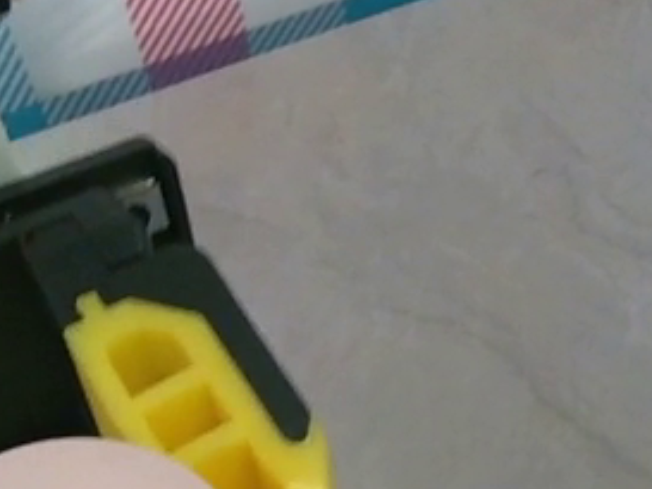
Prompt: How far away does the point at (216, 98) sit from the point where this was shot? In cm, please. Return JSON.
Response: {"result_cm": 69.6}

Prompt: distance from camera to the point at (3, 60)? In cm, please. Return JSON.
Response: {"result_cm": 70.7}

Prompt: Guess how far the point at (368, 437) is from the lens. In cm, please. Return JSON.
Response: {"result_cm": 47.3}

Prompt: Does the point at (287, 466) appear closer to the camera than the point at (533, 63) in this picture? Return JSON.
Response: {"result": true}

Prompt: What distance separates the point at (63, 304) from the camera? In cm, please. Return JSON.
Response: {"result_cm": 14.0}

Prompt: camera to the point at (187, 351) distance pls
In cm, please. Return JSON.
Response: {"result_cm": 13.5}

